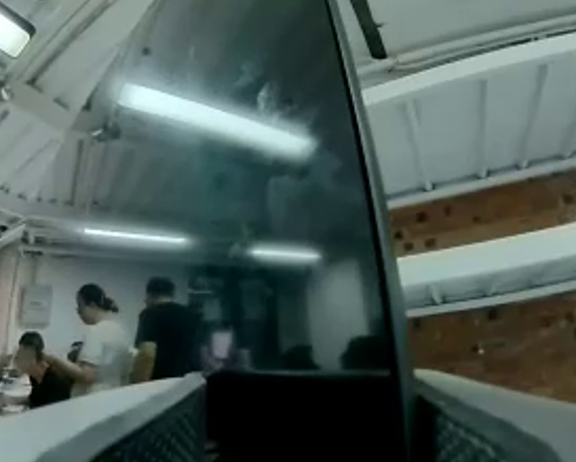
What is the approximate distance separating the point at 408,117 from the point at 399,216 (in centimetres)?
54.4

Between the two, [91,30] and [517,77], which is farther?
[91,30]

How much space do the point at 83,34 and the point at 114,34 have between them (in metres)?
0.199

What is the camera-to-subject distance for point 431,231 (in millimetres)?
1160

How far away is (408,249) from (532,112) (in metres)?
0.647

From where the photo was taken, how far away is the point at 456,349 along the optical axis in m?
0.998

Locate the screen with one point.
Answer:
(245, 163)

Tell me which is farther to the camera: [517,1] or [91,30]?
[91,30]

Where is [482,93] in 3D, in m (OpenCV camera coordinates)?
(0.480, -0.335, 0.673)

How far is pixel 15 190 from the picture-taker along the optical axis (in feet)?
10.160

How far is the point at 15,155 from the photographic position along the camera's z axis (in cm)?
246.1

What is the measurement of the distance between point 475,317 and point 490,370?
0.614 feet

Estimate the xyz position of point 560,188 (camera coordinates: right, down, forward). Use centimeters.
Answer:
(100.0, -14.5, 95.4)

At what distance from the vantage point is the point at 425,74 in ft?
2.111

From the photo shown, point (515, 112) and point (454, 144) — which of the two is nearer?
point (515, 112)

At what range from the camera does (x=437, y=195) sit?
1151 mm

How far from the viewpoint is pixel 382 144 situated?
883 millimetres

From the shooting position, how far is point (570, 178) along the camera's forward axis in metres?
0.939
